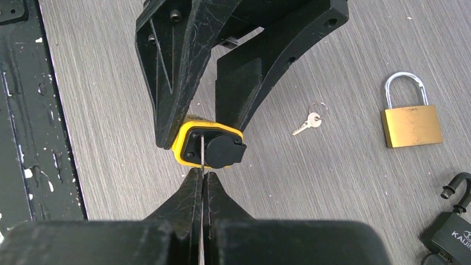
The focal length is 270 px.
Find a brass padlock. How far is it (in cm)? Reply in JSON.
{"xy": [411, 123], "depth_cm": 33.8}
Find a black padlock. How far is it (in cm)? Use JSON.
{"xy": [450, 235], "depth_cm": 31.3}
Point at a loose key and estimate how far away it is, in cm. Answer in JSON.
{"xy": [307, 123], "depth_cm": 35.1}
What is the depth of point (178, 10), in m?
0.155
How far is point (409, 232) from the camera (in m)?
0.337
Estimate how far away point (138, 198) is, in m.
0.337
